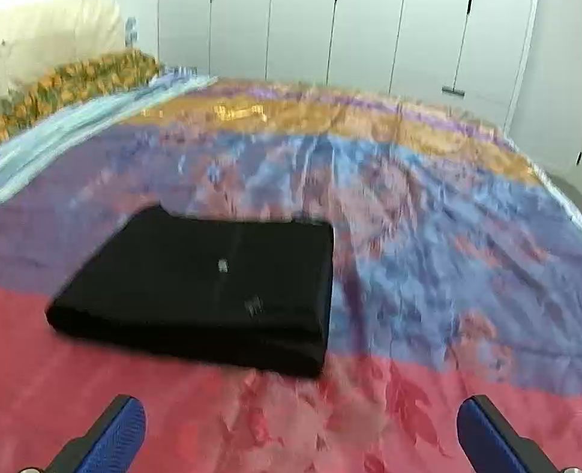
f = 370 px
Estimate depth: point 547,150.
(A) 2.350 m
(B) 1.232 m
(A) 2.350 m
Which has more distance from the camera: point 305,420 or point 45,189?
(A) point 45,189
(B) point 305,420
(A) point 45,189
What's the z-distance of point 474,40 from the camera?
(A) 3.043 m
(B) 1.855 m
(B) 1.855 m
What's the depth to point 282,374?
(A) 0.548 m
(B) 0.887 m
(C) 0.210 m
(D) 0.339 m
(D) 0.339 m
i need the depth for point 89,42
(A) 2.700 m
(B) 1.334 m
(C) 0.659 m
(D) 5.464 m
(B) 1.334 m
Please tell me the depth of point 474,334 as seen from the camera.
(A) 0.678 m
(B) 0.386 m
(B) 0.386 m
